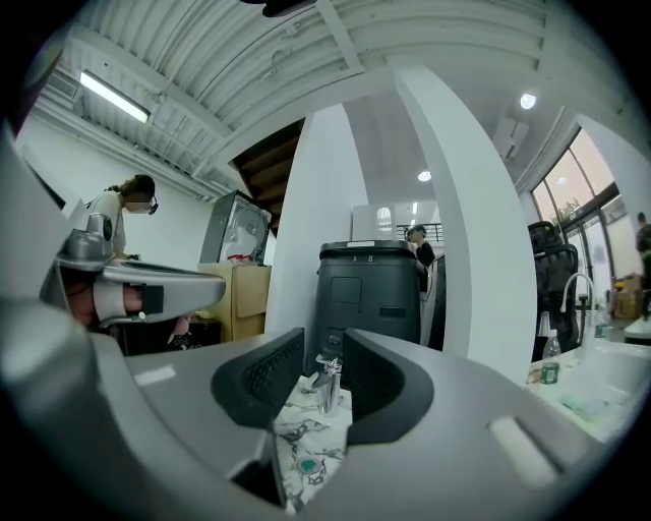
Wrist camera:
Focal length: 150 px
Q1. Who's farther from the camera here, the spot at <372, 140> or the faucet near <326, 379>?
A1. the spot at <372, 140>

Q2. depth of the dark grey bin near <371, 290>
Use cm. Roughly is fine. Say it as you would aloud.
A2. sixty-eight centimetres

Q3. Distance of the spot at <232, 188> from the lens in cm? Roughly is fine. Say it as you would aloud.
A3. two hundred thirty-seven centimetres

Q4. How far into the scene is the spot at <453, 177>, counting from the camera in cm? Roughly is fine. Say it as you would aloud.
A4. thirty-four centimetres

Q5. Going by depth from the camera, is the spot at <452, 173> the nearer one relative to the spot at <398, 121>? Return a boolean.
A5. true

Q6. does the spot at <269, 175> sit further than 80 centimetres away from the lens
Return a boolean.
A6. true

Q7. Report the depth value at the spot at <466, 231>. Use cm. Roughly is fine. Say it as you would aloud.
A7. thirty centimetres

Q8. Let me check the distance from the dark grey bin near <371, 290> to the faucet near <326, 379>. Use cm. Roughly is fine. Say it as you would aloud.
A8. forty-eight centimetres

